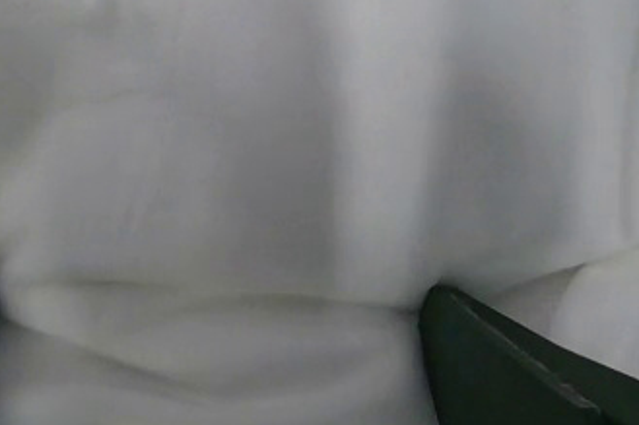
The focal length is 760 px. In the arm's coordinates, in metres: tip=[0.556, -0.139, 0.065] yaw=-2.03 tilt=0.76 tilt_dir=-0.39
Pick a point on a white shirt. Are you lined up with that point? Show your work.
White shirt: pixel (210, 99)
Going straight down, the gripper lands at: (198, 304)
Gap right in the picture ~ 0.003 m
Gap up in the picture ~ 0.039 m
Picture right, in the arm's axes = (cos(yaw), sin(yaw)) = (cos(-2.03), sin(-2.03)) = (-0.443, -0.896)
Picture up, in the arm's axes = (-sin(yaw), cos(yaw)) = (0.896, -0.443)
Move = gap right * picture right + gap up * picture up = 0.003 * (-0.443, -0.896) + 0.039 * (0.896, -0.443) = (0.034, -0.020) m
Target = tip + move = (0.556, -0.139) + (0.034, -0.020) = (0.590, -0.159) m
Distance to move = sqrt(0.034**2 + (-0.020)**2) = 0.039 m
Lined up (within 0.02 m)? 0.039 >= 0.02, so no
